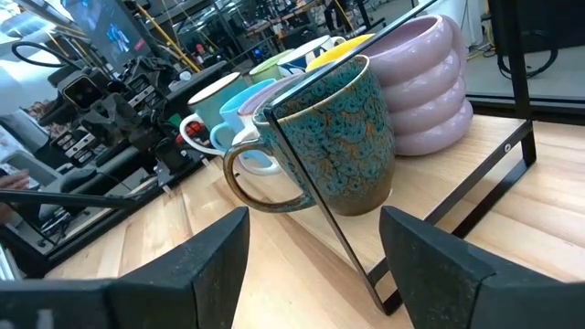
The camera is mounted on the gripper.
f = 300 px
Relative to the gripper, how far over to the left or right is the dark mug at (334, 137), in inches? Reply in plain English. Laterally, the dark mug at (334, 137) lies away from the gripper tips by 0.8 inches right.
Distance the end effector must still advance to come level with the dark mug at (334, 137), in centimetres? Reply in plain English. The approach depth from the fingertips to the dark mug at (334, 137) is about 10.9 centimetres.
